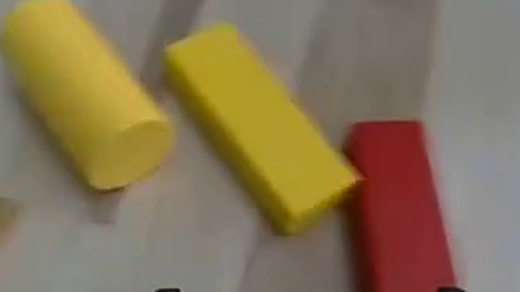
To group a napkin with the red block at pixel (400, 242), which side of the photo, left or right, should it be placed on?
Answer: right
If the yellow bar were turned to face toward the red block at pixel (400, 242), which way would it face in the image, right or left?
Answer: right
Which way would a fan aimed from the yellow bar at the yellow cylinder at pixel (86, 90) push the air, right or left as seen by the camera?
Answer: left
